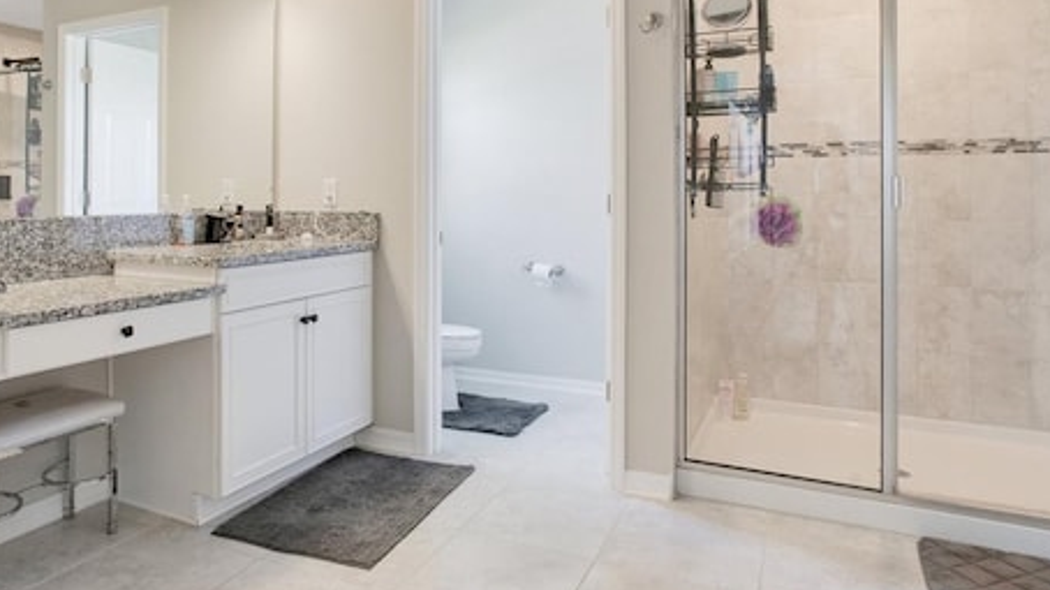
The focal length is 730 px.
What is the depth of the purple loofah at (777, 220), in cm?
343.0
